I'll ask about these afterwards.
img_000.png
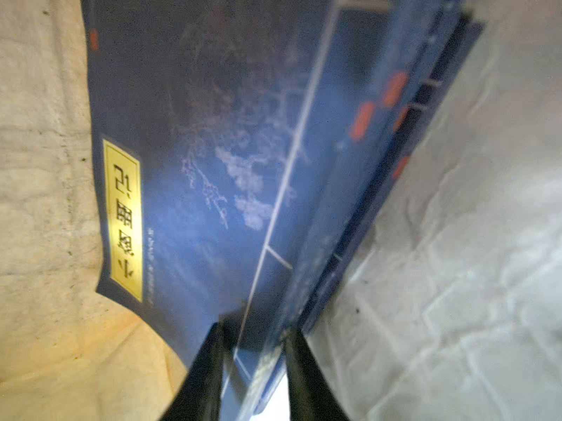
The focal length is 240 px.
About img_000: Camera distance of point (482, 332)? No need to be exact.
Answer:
It's roughly 78 mm from the lens.
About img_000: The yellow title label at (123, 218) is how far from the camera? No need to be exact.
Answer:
Around 116 mm.
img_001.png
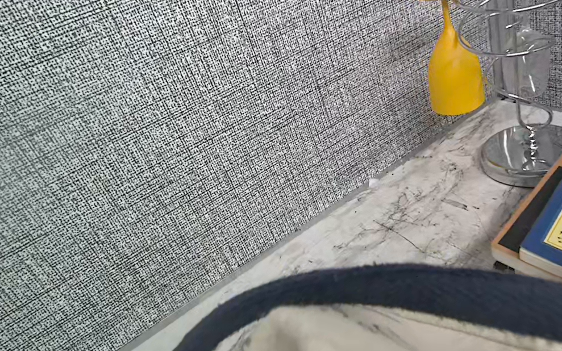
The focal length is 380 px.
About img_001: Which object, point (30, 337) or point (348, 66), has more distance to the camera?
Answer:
Probably point (348, 66).
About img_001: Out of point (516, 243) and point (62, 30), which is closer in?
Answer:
Point (516, 243) is nearer the lens.
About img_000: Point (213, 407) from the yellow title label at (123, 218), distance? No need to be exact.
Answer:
roughly 91 mm
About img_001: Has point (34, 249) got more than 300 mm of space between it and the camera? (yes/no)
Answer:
yes
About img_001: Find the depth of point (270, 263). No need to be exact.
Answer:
Around 601 mm.
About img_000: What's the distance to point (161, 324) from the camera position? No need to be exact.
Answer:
124 mm, roughly.
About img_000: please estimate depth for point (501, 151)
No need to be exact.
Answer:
I'd say 75 mm.
